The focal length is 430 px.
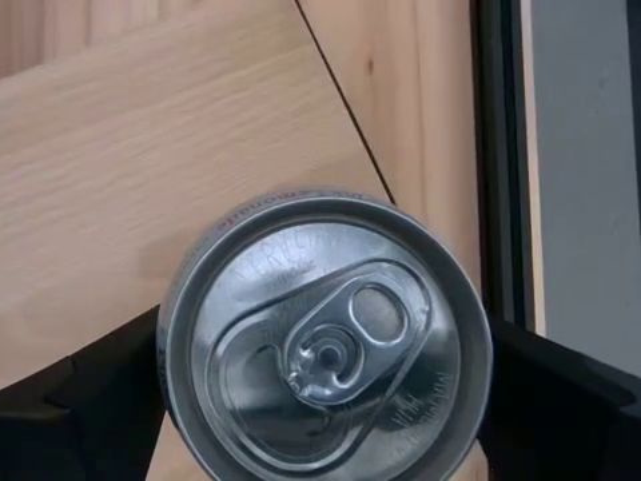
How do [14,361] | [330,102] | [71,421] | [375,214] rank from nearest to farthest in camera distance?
[71,421]
[375,214]
[14,361]
[330,102]

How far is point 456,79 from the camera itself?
0.278 m

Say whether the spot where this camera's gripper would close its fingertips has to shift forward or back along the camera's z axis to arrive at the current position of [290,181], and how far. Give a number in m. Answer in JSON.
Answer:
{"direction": "forward", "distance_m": 0.091}

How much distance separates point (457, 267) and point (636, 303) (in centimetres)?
148.2

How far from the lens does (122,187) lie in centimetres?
18.2

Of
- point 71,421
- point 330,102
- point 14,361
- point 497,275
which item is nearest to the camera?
point 71,421

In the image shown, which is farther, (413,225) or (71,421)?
(413,225)

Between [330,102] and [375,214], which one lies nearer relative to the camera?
[375,214]

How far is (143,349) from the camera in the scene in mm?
79

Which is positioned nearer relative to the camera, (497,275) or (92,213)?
(92,213)

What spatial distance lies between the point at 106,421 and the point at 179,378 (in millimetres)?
13

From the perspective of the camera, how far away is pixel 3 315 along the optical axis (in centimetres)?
16.8

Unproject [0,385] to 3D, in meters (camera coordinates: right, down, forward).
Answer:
(-0.133, 0.061, 0.165)

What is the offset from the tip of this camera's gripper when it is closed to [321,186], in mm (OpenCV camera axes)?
(1, -44, 94)

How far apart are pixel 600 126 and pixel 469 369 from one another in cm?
146.9

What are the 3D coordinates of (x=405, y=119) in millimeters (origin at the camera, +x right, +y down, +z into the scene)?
(50, -73, 267)

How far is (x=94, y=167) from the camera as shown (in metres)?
0.180

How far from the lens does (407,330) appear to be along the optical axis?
0.076m

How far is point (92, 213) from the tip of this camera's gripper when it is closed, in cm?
12.4

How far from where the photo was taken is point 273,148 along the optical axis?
0.654 feet

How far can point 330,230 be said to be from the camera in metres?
0.075

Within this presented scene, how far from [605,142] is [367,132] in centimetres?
130.1

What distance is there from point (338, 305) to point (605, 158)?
1.468m

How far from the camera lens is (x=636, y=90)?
133.2 cm

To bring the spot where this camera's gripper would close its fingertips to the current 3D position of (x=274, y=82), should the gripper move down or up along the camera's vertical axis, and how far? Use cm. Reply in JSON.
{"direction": "up", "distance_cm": 9.3}

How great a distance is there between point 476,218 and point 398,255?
21.2cm

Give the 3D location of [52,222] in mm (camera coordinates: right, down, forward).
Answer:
(-115, -8, 175)
